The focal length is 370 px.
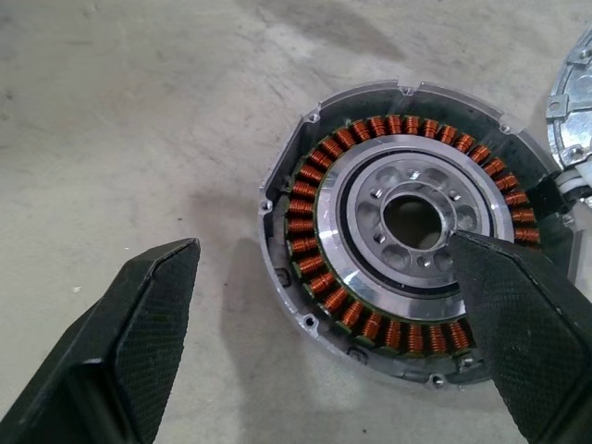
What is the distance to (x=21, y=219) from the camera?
0.122 m

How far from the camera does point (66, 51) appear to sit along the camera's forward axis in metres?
0.153

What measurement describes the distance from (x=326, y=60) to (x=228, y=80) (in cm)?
4.4

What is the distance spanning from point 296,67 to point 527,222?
0.105 meters

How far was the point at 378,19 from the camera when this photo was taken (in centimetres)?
17.1

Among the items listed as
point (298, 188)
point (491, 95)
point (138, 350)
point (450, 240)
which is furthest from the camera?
point (491, 95)

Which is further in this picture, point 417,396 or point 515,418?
point 417,396

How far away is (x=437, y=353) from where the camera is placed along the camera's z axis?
0.099 meters

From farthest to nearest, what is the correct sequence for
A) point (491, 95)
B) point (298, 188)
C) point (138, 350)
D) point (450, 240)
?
point (491, 95), point (298, 188), point (450, 240), point (138, 350)

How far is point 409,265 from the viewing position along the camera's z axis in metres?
0.107

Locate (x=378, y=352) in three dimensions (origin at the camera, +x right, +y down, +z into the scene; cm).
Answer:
(2.5, 3.7, 10.4)

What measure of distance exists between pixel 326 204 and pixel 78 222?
0.083m

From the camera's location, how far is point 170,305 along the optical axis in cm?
7.6

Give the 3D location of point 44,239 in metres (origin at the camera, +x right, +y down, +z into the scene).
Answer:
(-0.081, 0.006, 0.119)

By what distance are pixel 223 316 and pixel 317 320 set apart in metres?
0.029

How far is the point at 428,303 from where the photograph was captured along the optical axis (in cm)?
10.2

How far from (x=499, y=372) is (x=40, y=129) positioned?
6.50 inches

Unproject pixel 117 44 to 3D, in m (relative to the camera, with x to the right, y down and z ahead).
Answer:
(-0.074, -0.076, 0.155)

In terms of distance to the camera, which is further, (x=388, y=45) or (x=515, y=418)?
(x=388, y=45)

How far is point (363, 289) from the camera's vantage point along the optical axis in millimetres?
104

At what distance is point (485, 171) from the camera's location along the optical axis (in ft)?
0.383

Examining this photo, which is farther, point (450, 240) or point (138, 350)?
point (450, 240)

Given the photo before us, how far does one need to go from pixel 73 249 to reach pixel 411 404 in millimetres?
114
